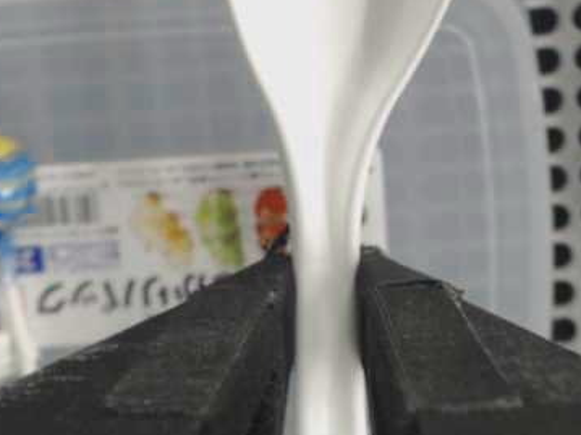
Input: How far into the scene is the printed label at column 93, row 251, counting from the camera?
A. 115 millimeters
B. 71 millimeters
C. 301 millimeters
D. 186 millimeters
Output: C.
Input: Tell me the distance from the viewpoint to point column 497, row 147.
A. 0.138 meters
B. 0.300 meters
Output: B.
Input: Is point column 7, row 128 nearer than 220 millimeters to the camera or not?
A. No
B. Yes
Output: A.
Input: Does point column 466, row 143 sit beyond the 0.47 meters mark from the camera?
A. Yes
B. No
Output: B.
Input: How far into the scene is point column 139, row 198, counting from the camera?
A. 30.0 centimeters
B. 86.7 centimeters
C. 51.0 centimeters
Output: A.
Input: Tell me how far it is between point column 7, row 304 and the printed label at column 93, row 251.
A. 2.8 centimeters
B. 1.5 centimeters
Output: A.
